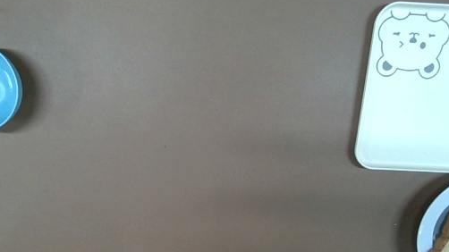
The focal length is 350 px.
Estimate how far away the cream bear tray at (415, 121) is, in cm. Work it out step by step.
Physical size ≈ 26.9 cm
Edge pixels: (413, 169), (420, 3)
Apparent size = sqrt((420 - 413)^2 + (169 - 3)^2) = 166 px
Distance from the camera = focal length * physical size / apparent size = 350 * 26.9 / 166 = 56.7 cm
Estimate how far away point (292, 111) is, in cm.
57.9
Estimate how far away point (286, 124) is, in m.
0.584
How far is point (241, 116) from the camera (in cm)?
58.1
